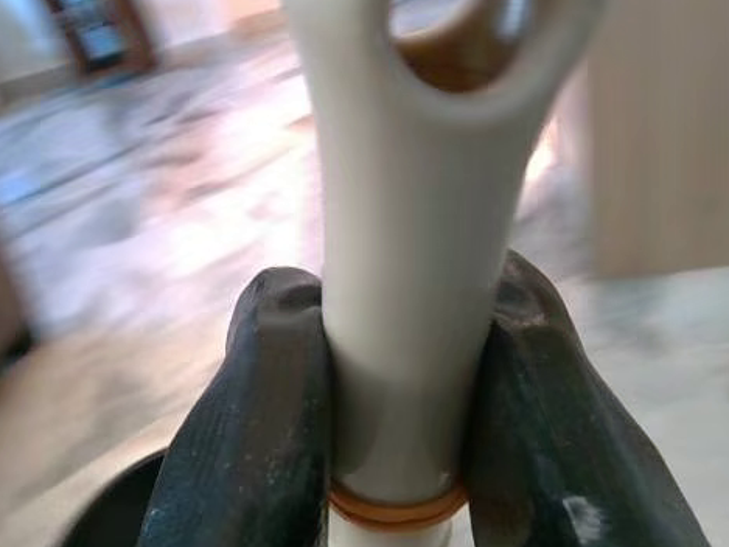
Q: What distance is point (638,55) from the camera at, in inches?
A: 33.2 inches.
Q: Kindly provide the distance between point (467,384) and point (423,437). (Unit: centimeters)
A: 0.9 centimeters.
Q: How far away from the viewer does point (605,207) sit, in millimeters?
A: 995 millimeters.
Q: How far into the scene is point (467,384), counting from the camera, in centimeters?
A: 7.7 centimeters.
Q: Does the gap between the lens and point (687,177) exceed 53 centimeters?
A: Yes.
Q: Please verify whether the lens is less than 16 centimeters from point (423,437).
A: Yes.
